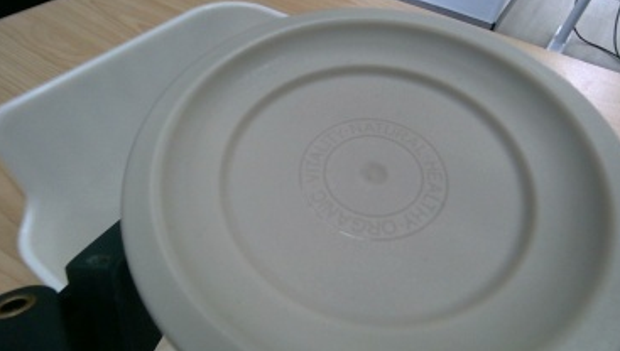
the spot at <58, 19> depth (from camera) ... 0.353 metres
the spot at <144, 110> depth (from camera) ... 0.175 metres
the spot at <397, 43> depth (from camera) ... 0.089 metres
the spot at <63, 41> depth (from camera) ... 0.330 metres
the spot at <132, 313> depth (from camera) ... 0.068 metres
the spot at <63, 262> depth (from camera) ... 0.157 metres
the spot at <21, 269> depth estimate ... 0.190 metres
